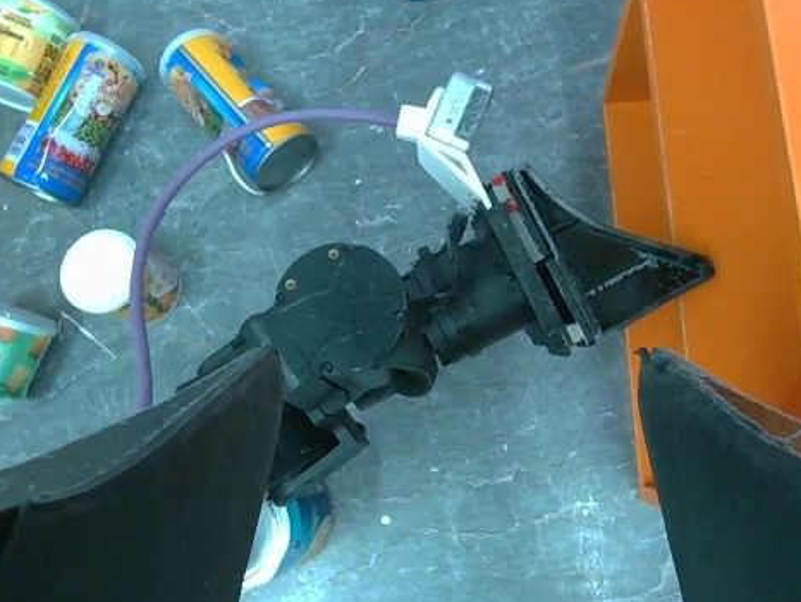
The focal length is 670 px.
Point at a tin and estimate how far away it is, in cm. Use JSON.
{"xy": [55, 153], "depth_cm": 56.2}
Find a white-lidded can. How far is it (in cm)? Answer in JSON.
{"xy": [97, 265], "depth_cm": 52.1}
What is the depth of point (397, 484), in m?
0.539
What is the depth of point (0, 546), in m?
0.061
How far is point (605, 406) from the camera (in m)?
0.540
